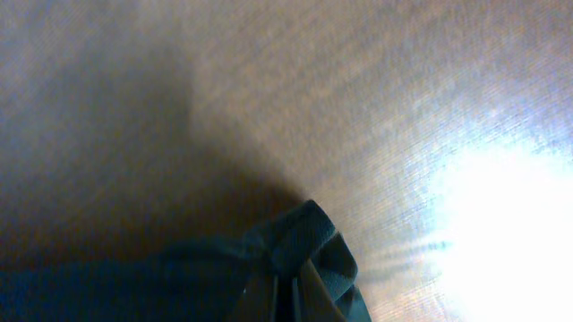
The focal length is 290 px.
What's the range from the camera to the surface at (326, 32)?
18.8 centimeters
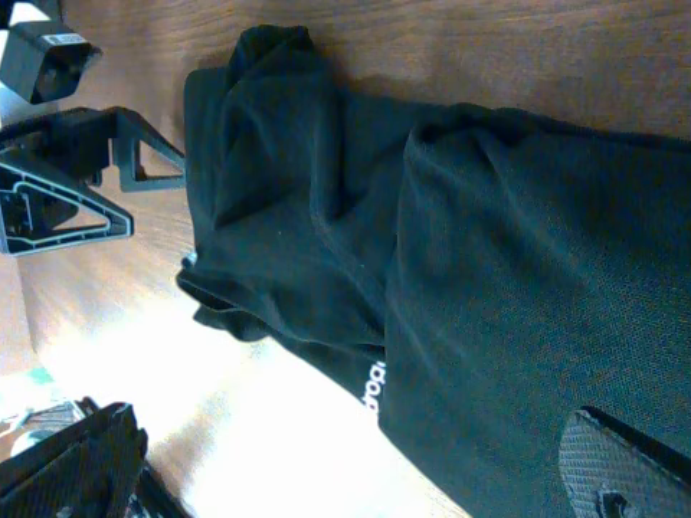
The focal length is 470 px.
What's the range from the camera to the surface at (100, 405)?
70.2 centimeters
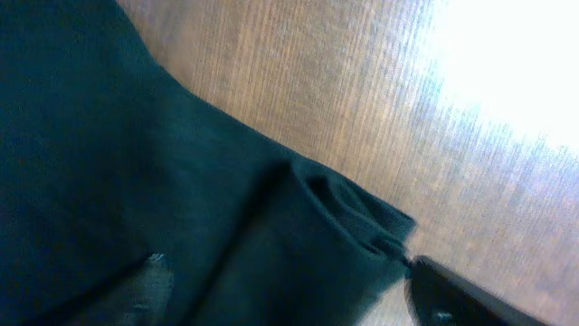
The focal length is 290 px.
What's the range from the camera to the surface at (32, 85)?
14.2 centimeters
